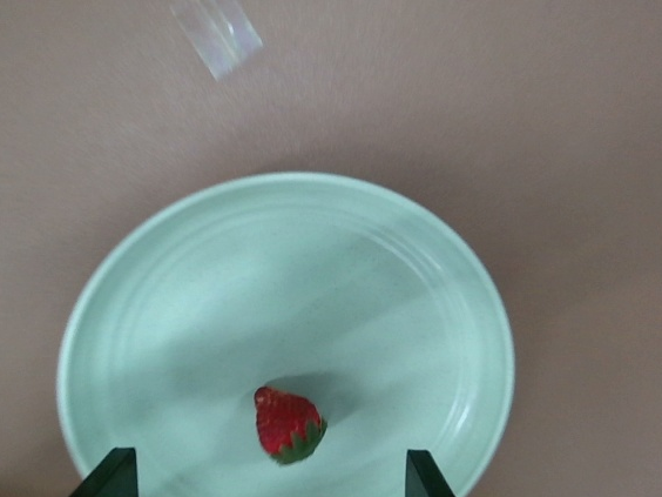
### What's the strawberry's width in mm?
32 millimetres

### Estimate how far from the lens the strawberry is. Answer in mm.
200 millimetres

